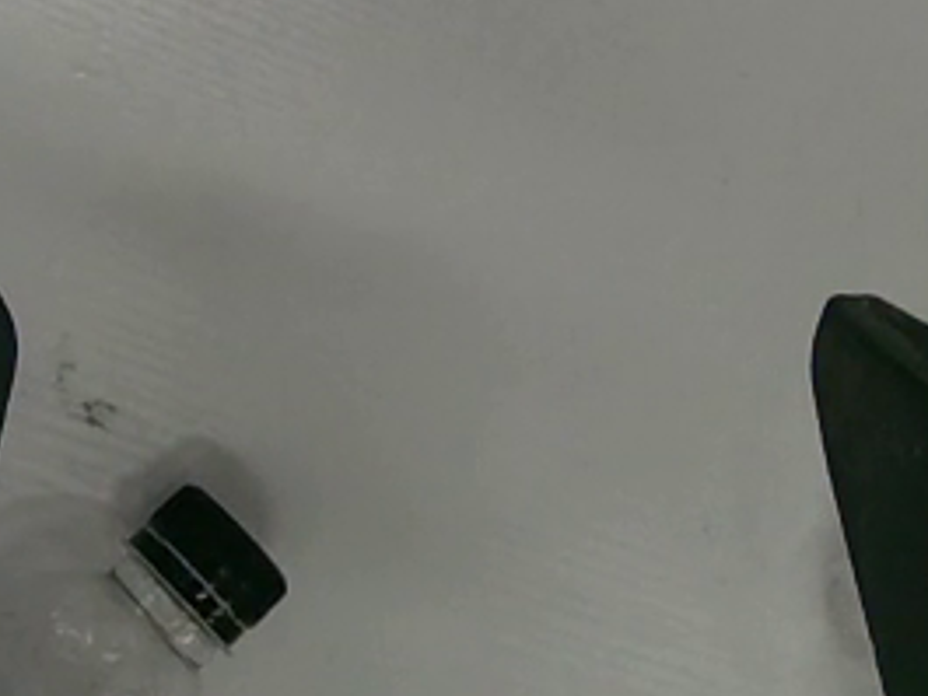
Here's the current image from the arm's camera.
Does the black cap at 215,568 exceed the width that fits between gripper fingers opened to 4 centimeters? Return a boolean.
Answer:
False
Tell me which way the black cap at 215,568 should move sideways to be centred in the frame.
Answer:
Right
